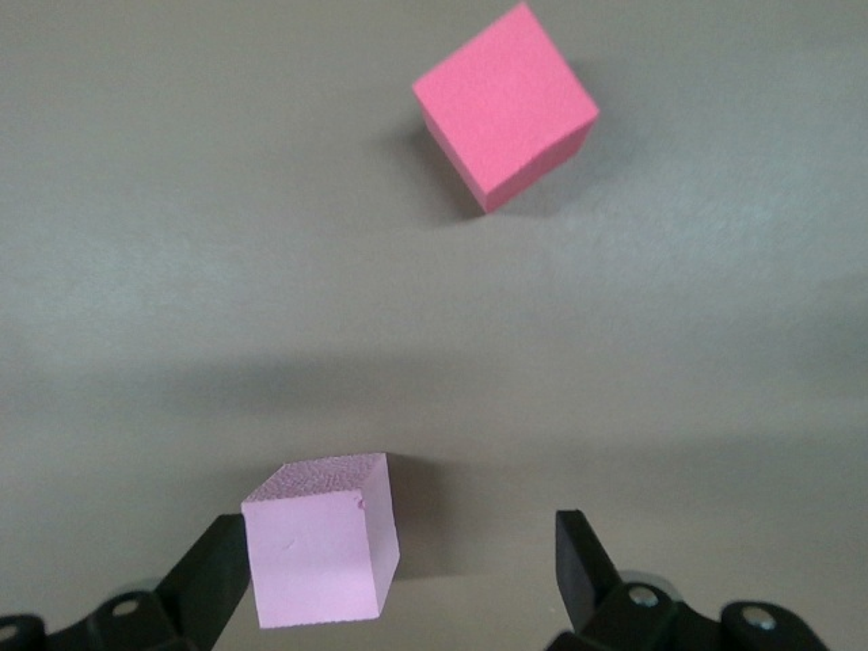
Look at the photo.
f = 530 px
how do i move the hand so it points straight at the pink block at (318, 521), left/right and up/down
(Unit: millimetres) left: 43 mm and down: 36 mm
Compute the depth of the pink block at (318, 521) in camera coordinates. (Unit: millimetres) 237 mm
